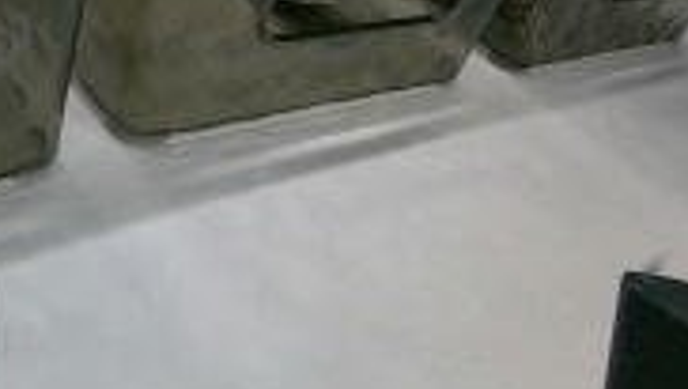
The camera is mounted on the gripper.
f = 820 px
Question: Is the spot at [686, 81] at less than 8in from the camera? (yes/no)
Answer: No

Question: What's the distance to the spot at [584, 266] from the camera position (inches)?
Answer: Roughly 10.4in.

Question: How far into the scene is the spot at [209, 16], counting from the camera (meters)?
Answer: I'd estimate 0.212m.

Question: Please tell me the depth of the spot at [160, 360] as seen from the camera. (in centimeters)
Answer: The camera is 17.6cm from the spot at [160, 360].

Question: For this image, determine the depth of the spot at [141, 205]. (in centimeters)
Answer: 21.2cm or so.

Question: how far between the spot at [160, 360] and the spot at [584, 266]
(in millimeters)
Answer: Roughly 145mm.

